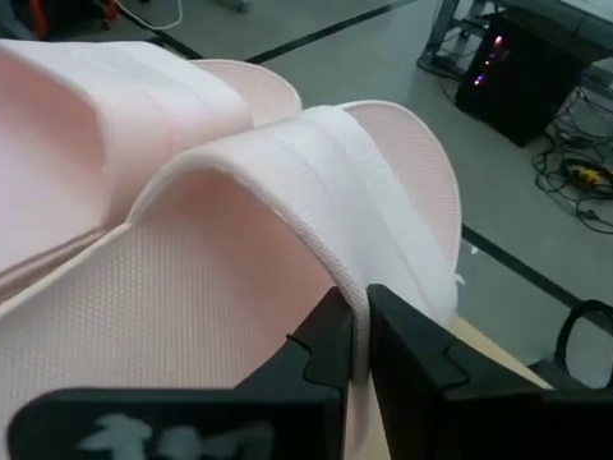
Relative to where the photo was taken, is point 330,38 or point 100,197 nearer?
point 100,197

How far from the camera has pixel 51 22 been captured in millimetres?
1970

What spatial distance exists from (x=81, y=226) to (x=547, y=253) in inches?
71.07

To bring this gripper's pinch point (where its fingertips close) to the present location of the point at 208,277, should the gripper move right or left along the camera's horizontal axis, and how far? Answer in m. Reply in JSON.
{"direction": "left", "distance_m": 0.047}

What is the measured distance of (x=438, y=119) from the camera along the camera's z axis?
2117 millimetres

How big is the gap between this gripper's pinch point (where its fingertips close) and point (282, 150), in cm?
4.8

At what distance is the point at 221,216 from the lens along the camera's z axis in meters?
0.142

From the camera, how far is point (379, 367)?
0.087 metres

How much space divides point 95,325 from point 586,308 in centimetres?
142.8

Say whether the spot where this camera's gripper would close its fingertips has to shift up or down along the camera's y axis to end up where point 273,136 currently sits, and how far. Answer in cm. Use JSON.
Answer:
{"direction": "up", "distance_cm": 4.8}

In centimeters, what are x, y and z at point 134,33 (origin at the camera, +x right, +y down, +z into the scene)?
(-88.5, -101.1, 214.4)

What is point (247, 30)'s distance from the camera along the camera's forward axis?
2403mm

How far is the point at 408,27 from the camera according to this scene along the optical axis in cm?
277.6

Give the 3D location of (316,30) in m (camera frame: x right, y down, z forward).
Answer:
(0.061, -1.232, 2.541)

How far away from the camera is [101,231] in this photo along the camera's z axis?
159mm

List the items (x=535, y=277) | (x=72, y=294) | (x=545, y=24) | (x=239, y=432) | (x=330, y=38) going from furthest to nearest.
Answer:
(x=330, y=38), (x=545, y=24), (x=535, y=277), (x=72, y=294), (x=239, y=432)

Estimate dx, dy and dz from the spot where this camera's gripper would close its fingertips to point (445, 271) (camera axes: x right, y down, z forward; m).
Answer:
(0.038, -0.004, 0.044)

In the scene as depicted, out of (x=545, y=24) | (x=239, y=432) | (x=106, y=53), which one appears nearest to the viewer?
(x=239, y=432)

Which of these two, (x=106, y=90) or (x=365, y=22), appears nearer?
(x=106, y=90)

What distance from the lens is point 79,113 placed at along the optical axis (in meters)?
0.149

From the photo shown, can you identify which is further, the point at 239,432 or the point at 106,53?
the point at 106,53

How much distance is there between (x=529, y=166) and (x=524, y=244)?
1.754ft

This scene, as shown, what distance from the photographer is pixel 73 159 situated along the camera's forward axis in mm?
160

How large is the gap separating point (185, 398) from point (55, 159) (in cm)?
16.3

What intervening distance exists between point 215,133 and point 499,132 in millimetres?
2269

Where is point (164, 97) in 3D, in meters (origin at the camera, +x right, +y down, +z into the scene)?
(-0.055, -0.051, 0.160)

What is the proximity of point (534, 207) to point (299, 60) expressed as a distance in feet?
4.679
